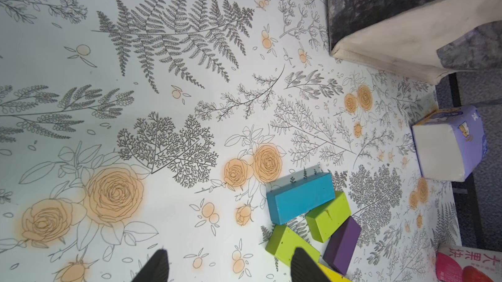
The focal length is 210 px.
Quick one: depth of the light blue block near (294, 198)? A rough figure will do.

9 inches

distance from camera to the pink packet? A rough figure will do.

14 inches

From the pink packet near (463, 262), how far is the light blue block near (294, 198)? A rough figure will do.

15 inches

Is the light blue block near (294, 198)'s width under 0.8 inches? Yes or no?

no

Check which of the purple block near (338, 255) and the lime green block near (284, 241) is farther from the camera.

the purple block

